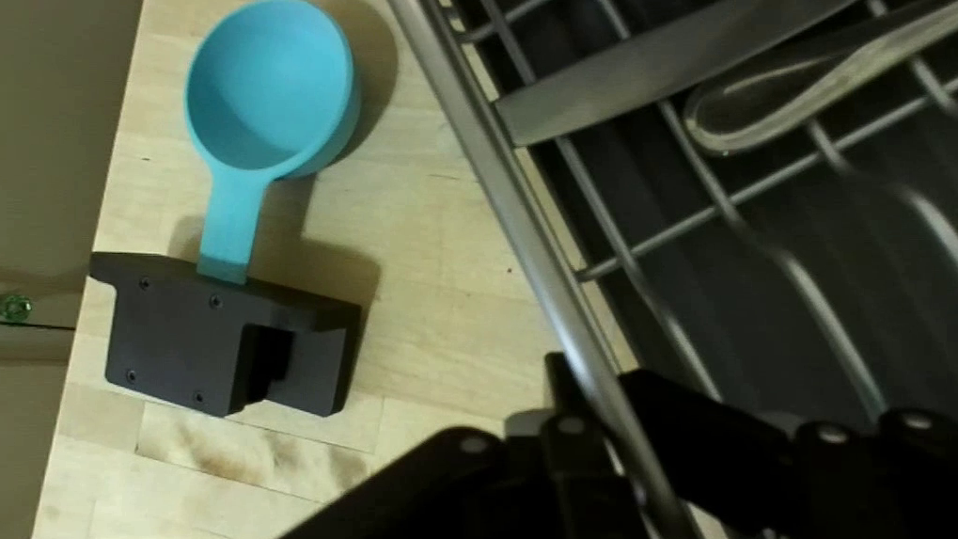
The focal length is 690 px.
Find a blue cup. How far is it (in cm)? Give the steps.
Position in the image: (271, 86)
Edge pixels: (195, 145), (352, 132)
Apparent size = sqrt((352 - 195)**2 + (145 - 132)**2) = 158 px
Physical size ~ 5.9 cm
Distance from the camera = focal length * physical size / apparent size = 690 * 5.9 / 158 = 25.8 cm
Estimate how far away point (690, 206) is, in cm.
22.3
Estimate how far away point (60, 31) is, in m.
0.673
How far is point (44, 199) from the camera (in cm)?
69.8
